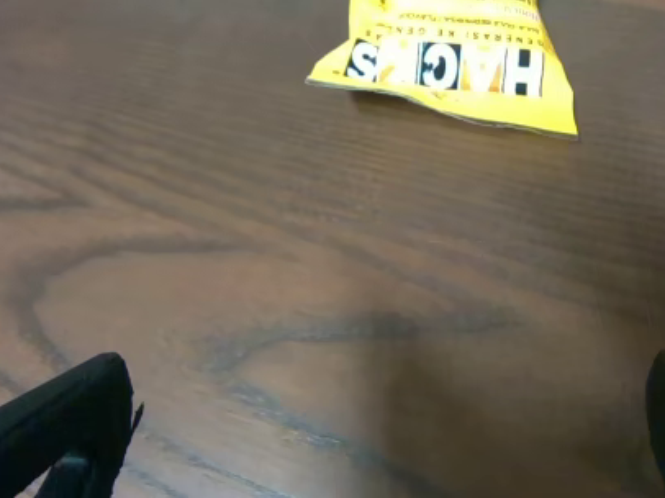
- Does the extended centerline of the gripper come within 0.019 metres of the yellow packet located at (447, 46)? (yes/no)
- no
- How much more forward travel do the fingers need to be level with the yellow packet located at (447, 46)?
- 16 centimetres more.
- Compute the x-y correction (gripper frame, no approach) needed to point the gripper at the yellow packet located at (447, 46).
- The gripper should go 3 centimetres to the right and 4 centimetres up.
